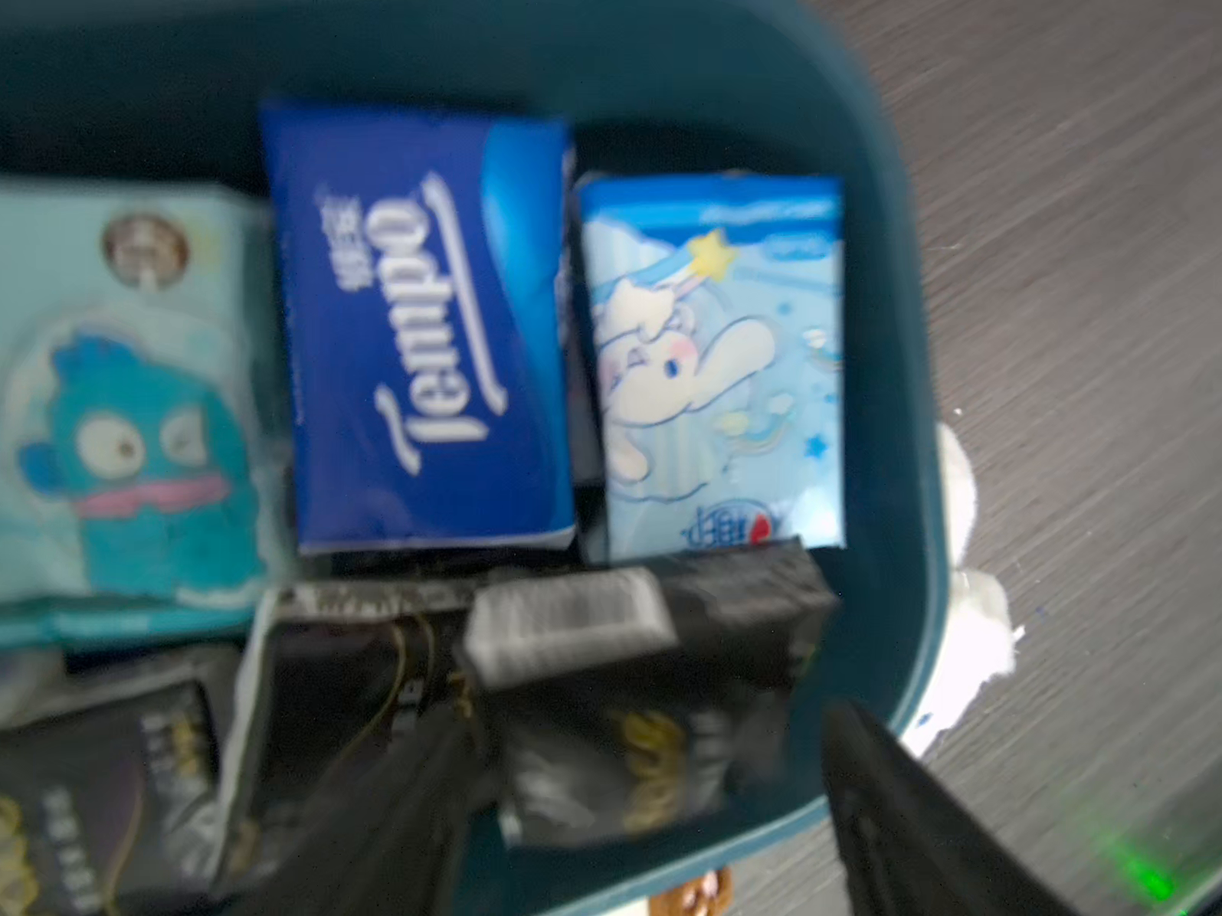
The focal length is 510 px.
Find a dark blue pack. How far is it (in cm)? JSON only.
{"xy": [417, 202], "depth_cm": 8.8}
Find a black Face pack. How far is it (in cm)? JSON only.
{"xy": [65, 818], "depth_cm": 9.2}
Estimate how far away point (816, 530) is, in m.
0.106
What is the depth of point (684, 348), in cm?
9.8
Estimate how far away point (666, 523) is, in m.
0.100
